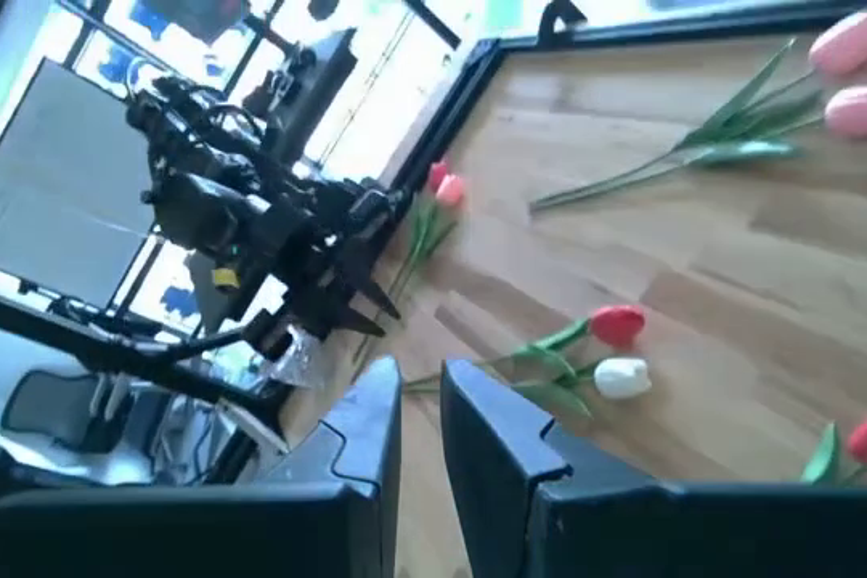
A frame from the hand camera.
How far to the left or right of where the gripper is pointing is the red tulip at column 617, row 321?
Lining my fingers up with the red tulip at column 617, row 321 takes a sideways move of 19.2 cm right.
lateral delta fingertips to the pink tulip at column 856, row 103
Centering the tool tip on the pink tulip at column 856, row 103 calls for a sideways translation of 33.1 cm right.
What's the approach distance from the fingertips to the pink tulip at column 856, row 103?
Only counting the approach direction, the pink tulip at column 856, row 103 is forward of the fingertip plane by 30.0 cm.
